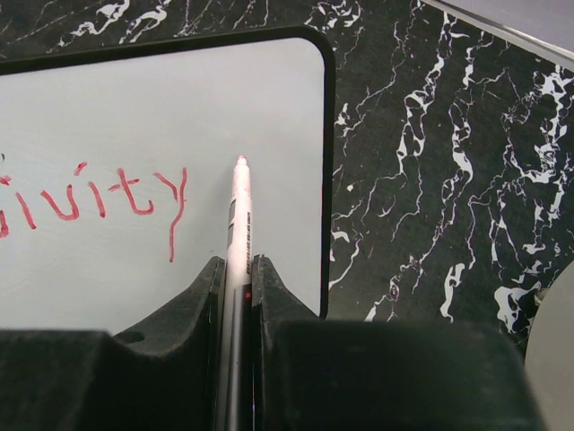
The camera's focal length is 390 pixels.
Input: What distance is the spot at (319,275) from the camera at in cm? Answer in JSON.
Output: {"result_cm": 25.3}
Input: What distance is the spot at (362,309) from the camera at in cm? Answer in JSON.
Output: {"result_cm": 33.3}
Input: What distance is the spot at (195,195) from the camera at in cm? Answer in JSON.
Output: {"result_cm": 20.3}
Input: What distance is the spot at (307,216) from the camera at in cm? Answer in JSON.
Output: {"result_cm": 22.4}
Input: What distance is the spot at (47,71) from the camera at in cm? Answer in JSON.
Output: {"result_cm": 15.5}
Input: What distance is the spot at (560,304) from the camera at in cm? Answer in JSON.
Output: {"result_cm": 31.8}
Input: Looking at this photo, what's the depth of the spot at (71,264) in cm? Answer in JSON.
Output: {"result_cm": 20.5}
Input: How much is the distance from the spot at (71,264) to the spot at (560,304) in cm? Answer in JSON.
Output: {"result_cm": 35.5}
